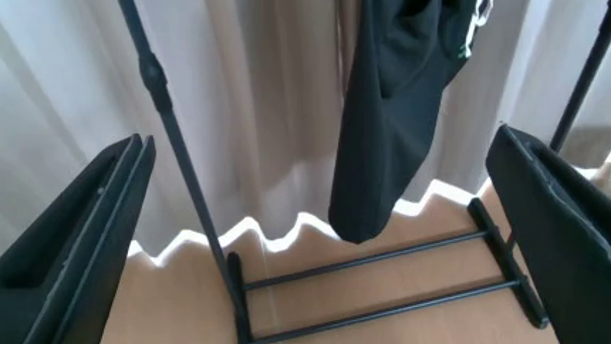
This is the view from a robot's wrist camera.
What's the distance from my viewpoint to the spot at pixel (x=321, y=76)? around 1.001 meters
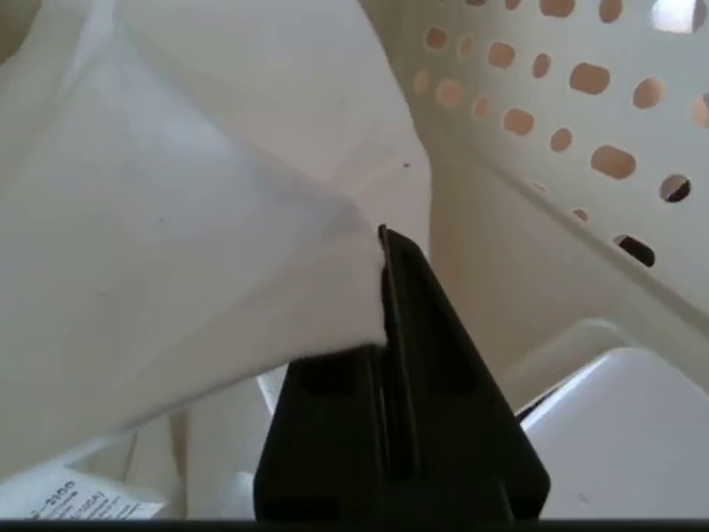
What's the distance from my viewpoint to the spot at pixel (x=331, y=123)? around 0.191 meters
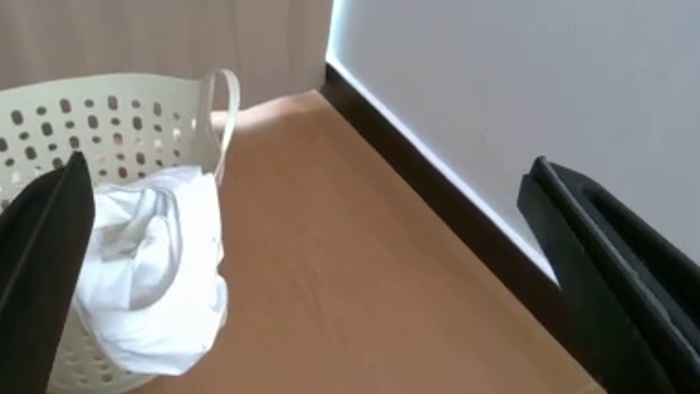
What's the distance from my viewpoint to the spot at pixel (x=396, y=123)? around 1.232 meters
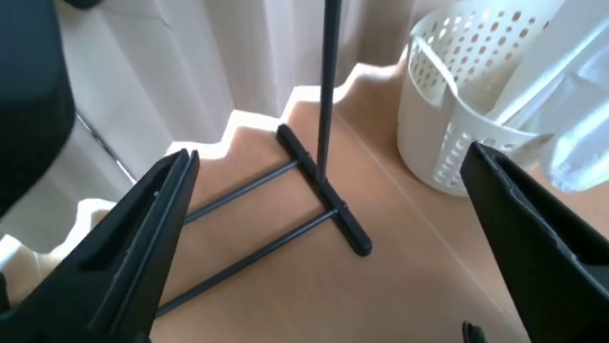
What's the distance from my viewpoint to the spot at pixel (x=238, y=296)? around 0.811 meters
